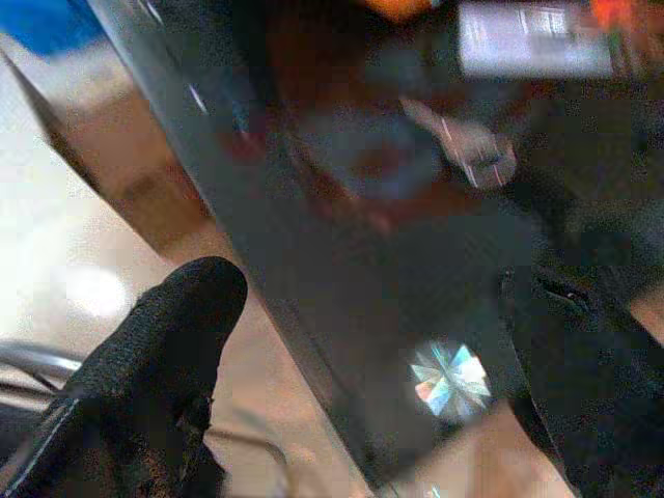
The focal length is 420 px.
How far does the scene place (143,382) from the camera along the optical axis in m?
0.063

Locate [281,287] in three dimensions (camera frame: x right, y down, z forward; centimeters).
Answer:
(-2.5, 1.9, 20.4)

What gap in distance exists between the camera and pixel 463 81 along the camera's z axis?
24.1 cm

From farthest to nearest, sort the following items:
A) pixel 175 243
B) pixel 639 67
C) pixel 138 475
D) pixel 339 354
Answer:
1. pixel 175 243
2. pixel 639 67
3. pixel 339 354
4. pixel 138 475

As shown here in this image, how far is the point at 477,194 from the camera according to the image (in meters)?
0.208

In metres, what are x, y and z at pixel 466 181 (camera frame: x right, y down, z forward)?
(0.067, -0.034, 0.212)

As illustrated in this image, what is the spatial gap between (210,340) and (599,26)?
27.7 cm

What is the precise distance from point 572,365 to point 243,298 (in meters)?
0.071

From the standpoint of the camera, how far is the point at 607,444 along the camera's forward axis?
0.214ft

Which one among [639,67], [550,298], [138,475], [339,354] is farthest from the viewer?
[639,67]

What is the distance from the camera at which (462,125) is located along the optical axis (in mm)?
223

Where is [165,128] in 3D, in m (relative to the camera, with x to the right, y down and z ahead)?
(-0.105, -0.075, 0.263)

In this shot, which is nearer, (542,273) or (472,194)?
(542,273)

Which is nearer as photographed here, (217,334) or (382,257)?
(217,334)

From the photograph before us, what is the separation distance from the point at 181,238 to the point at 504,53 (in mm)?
765

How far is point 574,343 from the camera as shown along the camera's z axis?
74 mm

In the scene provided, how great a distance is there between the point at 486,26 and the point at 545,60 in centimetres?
4.2

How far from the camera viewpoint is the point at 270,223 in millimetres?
220

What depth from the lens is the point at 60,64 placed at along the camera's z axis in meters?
0.781

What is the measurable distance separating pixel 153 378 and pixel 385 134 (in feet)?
0.639

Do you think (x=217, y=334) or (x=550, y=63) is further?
(x=550, y=63)

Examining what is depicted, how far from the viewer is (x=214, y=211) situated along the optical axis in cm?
23.0
